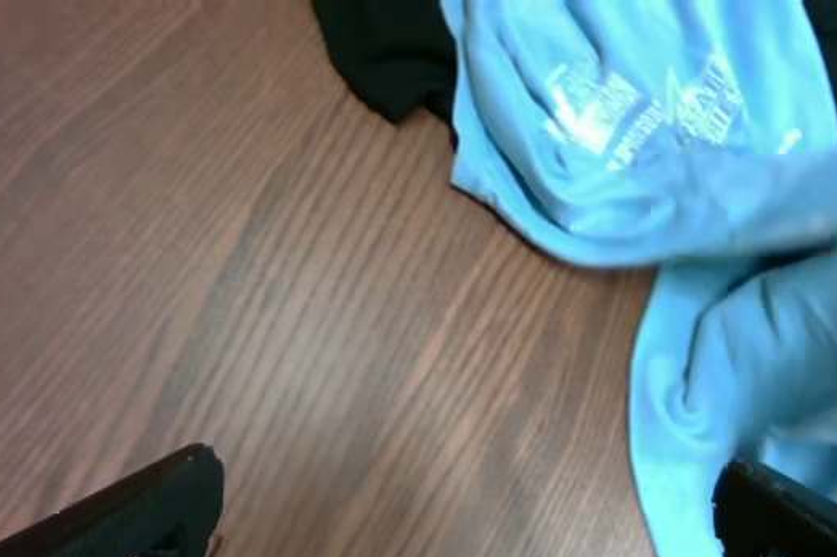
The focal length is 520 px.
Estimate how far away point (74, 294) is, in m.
0.25
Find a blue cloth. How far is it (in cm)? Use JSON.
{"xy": [651, 153], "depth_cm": 33.0}
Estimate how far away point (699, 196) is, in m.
0.30
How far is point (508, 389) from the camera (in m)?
0.28
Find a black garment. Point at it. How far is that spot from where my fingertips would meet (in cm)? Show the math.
Where the fingertips would meet: at (467, 474), depth ≈ 9.5 cm
Black garment: at (386, 34), depth ≈ 30.2 cm
Ahead = object depth - fingertip depth = 30.2 - 9.5 = 20.7 cm
Right of the fingertips ≈ -4.9 cm
Down from the fingertips ≈ -18.2 cm
Straight-line distance = sqrt(ahead^2 + right^2 + down^2) = sqrt(20.7^2 + (-4.9)^2 + (-18.2)^2) = 28.0 cm
